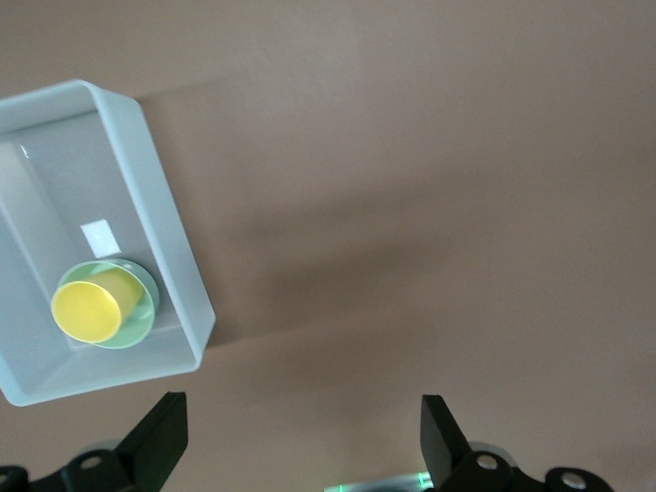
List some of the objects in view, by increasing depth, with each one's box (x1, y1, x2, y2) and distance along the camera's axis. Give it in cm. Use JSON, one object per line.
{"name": "yellow cup", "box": [51, 268, 144, 343], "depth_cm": 45.0}
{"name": "light blue plastic bin", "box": [0, 80, 215, 406], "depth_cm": 49.0}
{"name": "light green bowl", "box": [58, 258, 160, 350], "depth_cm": 51.0}

